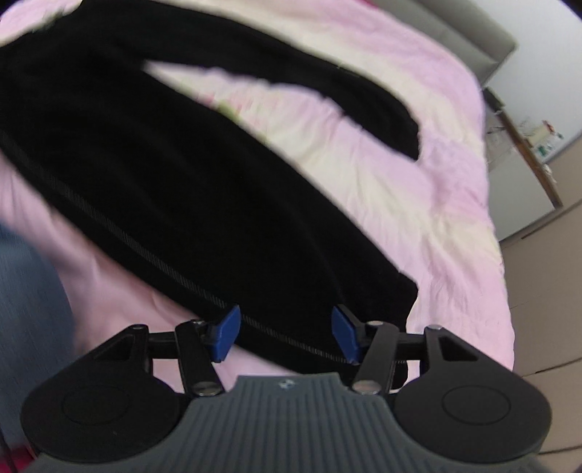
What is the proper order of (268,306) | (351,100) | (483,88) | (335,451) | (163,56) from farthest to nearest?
(483,88), (351,100), (163,56), (268,306), (335,451)

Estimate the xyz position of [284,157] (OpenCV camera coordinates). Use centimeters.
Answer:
(-0.7, -11.4, 34.4)

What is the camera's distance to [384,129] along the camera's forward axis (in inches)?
18.33

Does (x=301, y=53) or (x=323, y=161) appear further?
(x=301, y=53)

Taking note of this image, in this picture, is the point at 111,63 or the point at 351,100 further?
the point at 351,100

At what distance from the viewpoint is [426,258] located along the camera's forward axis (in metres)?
0.401

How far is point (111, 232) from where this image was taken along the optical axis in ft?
0.818

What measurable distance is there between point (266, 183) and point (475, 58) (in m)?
1.309

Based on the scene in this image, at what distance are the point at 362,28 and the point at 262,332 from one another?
0.874 metres

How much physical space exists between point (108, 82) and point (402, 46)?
85.7cm

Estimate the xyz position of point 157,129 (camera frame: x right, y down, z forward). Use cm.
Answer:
(-17.2, -14.9, 30.1)

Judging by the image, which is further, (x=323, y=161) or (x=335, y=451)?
(x=323, y=161)

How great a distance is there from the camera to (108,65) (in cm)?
30.2

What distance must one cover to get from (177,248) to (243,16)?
0.623 m

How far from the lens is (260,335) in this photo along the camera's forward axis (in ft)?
0.905

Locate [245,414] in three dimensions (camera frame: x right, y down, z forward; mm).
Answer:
(-9, 35, 48)

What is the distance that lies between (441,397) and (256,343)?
24.5 cm

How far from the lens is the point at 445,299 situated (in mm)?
395

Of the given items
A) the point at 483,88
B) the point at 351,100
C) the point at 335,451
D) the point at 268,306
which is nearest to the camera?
the point at 335,451

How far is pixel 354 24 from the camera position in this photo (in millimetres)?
610

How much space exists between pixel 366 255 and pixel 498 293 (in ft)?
1.119

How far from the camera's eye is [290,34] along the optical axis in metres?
0.524

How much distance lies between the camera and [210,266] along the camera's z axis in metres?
0.280
